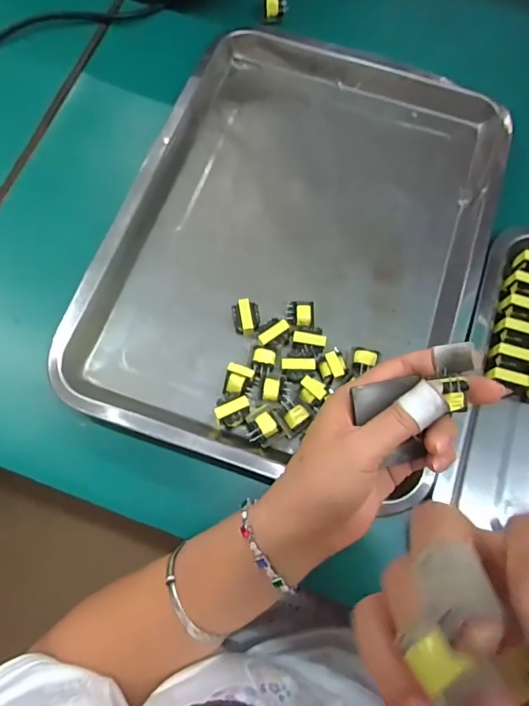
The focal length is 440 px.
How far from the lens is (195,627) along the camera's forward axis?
0.265 metres

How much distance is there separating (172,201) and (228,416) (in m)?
0.198

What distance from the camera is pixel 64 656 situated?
283 mm

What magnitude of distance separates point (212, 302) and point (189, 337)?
34 mm

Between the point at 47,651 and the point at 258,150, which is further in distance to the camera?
the point at 258,150

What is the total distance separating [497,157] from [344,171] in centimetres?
13.1

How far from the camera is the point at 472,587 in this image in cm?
10.8

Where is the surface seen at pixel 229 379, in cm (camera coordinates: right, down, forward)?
(-2.5, 1.9, 31.7)

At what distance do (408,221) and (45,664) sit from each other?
0.414m

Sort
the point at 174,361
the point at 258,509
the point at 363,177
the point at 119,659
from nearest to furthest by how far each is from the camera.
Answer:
the point at 258,509, the point at 119,659, the point at 174,361, the point at 363,177

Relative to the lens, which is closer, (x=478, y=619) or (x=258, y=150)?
(x=478, y=619)

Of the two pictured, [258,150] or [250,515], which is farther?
[258,150]

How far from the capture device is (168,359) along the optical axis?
35.0 cm

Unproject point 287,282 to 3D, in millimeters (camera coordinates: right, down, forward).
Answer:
(19, -57, 363)

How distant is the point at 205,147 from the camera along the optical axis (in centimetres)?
40.1

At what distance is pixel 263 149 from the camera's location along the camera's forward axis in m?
0.405

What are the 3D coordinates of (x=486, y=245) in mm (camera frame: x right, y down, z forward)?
(175, -85, 351)

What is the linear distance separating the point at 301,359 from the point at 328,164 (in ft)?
0.661

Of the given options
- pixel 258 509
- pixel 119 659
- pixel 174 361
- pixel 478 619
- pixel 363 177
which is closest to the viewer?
pixel 478 619

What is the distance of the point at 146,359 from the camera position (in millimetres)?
347

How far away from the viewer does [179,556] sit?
0.280 m

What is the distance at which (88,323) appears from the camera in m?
0.332

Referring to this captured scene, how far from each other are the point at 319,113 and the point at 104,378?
0.314 meters
